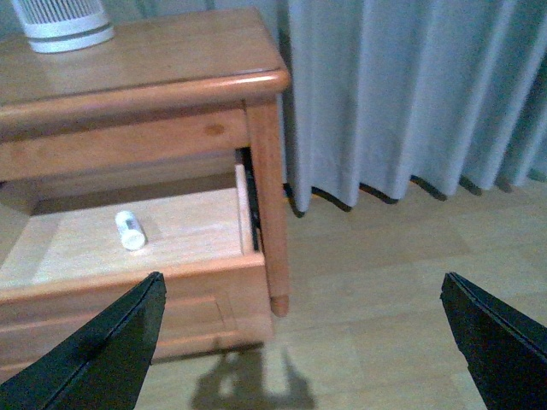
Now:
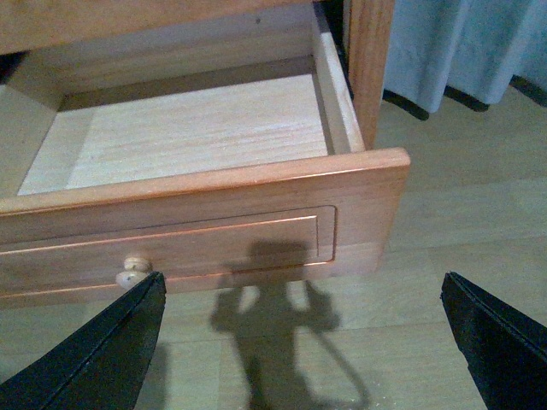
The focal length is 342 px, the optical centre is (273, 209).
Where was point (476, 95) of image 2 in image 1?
[385, 192]
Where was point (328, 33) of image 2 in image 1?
[241, 165]
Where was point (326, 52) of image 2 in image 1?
[238, 178]
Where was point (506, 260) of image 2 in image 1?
[411, 330]
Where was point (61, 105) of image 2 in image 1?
[34, 210]
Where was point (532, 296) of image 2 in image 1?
[432, 360]
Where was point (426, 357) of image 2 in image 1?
out of view
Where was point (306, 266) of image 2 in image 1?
[219, 338]
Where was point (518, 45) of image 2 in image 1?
[406, 157]
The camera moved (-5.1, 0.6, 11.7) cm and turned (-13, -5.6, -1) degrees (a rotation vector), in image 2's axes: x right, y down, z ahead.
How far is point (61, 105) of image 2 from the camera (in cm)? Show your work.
Match in image 1: (34, 210)
Lens distortion: small
Without the rotation = (34, 210) rotated by (13, 5.6, 1) degrees = (76, 130)
Disparity in y = 130 - 105 = 25 px
Pixels from centre = 130 - 209 = -79 px
Depth = (focal length * move down - pixels from centre * move ahead) / disparity = (342 * 0.6 - (-79) * 11.7) / 25 = (205.2 - (-924.3)) / 25 = 1129.5 / 25 = 45.2 cm
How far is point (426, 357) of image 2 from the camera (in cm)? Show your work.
Match in image 1: out of view, so can't triangulate
Depth by eye ~ 48.8 cm
